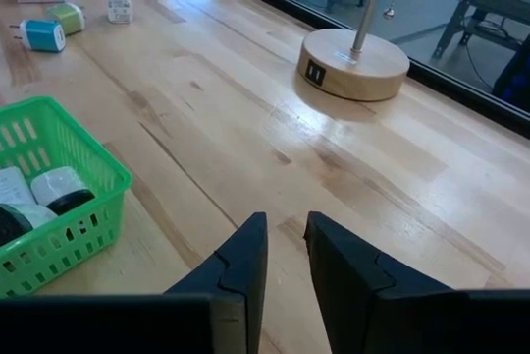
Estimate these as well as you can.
left or right the green basket at pixel x=26, y=136 - left
gripper advance to level with the small white charger block at pixel x=0, y=187 - 8.7 centimetres
the small white charger block at pixel x=0, y=187 offset from gripper (L/R) - 17.6 centimetres left
end effector to the green basket at pixel x=26, y=136 axial - 12.2 centimetres
